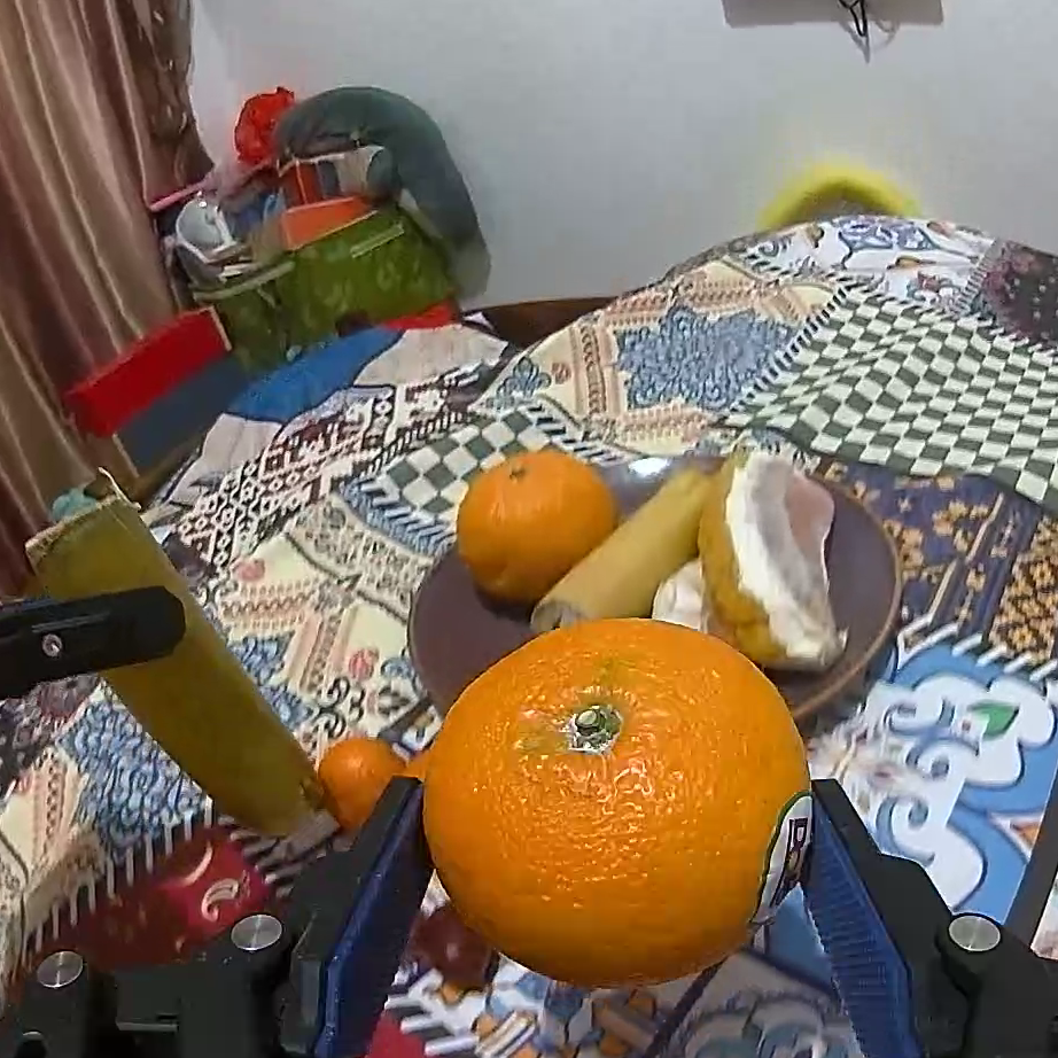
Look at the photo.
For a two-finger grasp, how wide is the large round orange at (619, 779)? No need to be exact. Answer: 2 inches
